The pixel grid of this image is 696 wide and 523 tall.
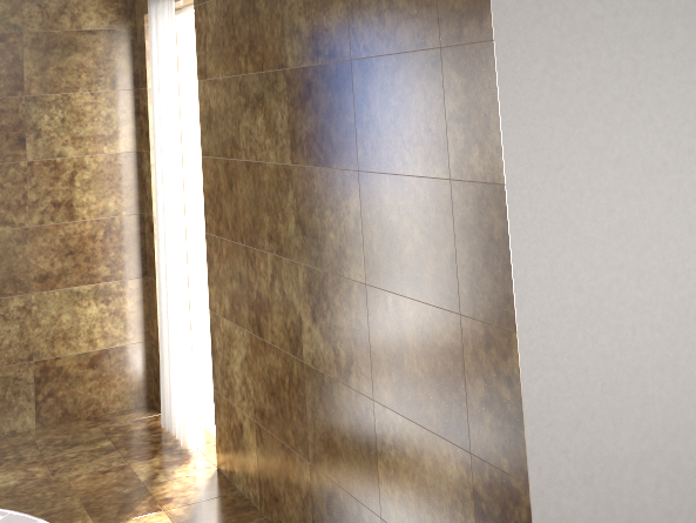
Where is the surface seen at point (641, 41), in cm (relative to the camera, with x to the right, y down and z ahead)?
(80, -58, 267)

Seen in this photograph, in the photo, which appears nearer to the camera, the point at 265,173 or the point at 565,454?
the point at 565,454

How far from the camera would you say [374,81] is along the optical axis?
3.12 meters

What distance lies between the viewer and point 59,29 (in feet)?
18.7

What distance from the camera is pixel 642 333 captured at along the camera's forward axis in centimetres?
276

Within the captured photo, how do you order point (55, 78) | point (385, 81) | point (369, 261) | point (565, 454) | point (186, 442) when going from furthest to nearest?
point (55, 78) → point (186, 442) → point (369, 261) → point (385, 81) → point (565, 454)

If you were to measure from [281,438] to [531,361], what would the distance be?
1844 millimetres

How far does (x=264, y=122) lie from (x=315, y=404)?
1.06 metres

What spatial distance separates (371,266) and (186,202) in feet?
9.09

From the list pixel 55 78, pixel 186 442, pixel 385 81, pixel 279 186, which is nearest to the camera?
pixel 385 81

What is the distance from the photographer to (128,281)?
6061 mm

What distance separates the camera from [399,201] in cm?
307

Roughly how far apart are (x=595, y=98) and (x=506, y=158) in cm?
32

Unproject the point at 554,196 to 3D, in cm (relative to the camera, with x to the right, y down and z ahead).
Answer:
(52, -16, 260)

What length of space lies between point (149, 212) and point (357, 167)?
9.38 ft

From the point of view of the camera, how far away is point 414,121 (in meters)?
2.92

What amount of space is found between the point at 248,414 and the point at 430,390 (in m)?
1.71

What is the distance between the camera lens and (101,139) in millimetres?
5880

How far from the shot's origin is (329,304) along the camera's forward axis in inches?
144

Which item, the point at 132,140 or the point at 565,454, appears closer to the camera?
the point at 565,454

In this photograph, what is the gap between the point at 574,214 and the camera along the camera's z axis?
2.63 meters

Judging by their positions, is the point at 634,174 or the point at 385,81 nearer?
the point at 634,174

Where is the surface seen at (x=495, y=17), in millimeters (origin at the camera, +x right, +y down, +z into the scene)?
(369, -596, 2475)
